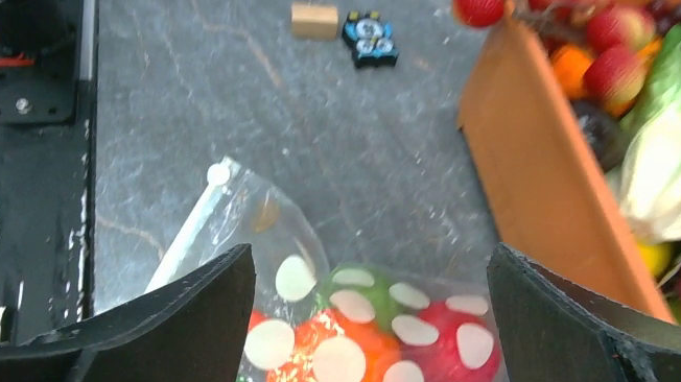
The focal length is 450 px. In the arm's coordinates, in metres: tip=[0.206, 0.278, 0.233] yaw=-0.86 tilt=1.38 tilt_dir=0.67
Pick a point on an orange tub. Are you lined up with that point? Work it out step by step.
Orange tub: at (561, 223)
Going straight down, the gripper lands at: (324, 331)
Gap right in the picture: about 0.158 m
Gap up in the picture: about 0.076 m
Picture right, in the arm's axes = (cos(yaw), sin(yaw)) = (cos(-0.86), sin(-0.86)) = (0.652, -0.758)
Picture up, in the arm's axes = (-sin(yaw), cos(yaw)) = (0.758, 0.652)
Move = gap right * picture right + gap up * picture up = 0.158 * (0.652, -0.758) + 0.076 * (0.758, 0.652) = (0.161, -0.070) m
Goal = tip + move = (0.206, 0.278) + (0.161, -0.070) = (0.367, 0.208) m
Length of the move = sqrt(0.161^2 + (-0.070)^2) = 0.176 m
Lined up (within 0.02 m)? 0.176 >= 0.02, so no
